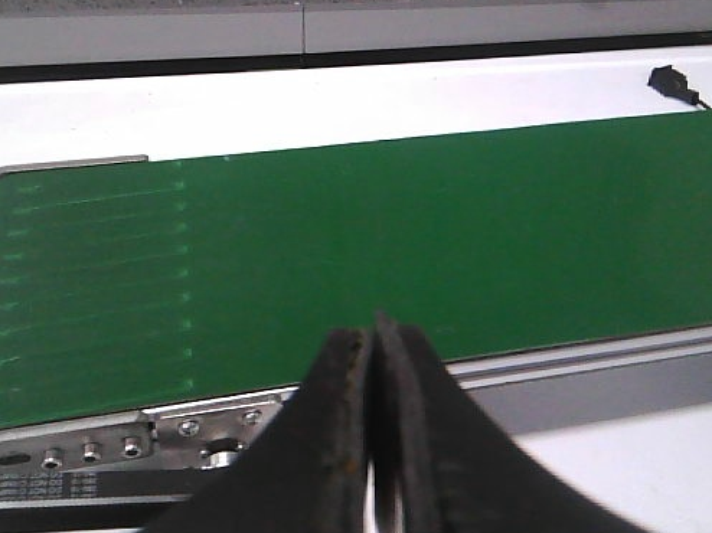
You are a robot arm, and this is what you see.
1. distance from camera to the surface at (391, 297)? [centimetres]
32.2 centimetres, roughly.
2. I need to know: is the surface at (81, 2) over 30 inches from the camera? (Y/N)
N
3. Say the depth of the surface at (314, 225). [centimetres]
Approximately 35.1 centimetres.
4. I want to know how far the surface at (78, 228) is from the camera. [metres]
It's roughly 0.343 metres from the lens.
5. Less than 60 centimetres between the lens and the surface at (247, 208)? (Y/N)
Y
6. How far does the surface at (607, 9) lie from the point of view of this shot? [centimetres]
The depth is 57.7 centimetres.
